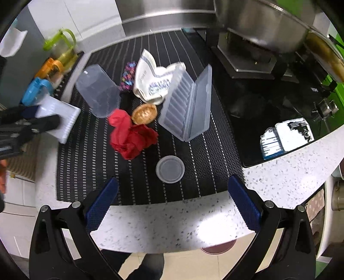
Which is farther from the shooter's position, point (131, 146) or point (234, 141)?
point (234, 141)

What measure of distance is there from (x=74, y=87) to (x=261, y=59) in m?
0.452

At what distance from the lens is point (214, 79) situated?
0.675ft

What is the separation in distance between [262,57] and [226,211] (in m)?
0.307

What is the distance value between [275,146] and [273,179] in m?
0.049

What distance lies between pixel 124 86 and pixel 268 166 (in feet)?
0.800

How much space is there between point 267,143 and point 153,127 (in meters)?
0.164

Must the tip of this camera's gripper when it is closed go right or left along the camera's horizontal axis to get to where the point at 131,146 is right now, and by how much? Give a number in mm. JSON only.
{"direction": "left", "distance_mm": 46}

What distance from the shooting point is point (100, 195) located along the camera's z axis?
0.078m

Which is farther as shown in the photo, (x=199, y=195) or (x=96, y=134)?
(x=96, y=134)

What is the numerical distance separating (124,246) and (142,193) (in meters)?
0.084

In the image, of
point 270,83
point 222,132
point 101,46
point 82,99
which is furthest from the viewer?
point 101,46

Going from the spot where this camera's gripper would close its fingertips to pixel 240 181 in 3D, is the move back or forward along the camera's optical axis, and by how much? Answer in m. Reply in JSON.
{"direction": "back", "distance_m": 0.037}

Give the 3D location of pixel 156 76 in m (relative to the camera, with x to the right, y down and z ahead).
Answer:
(-0.026, -0.106, 0.204)

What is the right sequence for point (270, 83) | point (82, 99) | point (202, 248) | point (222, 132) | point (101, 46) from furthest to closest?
point (101, 46), point (82, 99), point (270, 83), point (222, 132), point (202, 248)

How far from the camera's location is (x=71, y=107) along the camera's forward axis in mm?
128

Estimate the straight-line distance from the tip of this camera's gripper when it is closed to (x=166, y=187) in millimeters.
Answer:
32

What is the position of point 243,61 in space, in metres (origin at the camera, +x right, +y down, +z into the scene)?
(0.148, -0.161, 0.212)

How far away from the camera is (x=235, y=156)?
158 millimetres

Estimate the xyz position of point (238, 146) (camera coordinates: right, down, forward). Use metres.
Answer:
(0.089, 0.008, 0.160)

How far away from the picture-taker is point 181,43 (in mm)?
267

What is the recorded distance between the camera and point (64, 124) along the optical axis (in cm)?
12.3

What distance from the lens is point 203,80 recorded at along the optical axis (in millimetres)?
166

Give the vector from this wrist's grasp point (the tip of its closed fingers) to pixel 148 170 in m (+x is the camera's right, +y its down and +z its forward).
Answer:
(-0.030, 0.002, 0.033)

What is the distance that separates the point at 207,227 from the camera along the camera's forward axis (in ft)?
0.427

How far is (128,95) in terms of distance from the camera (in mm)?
209

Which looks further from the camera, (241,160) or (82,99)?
(82,99)
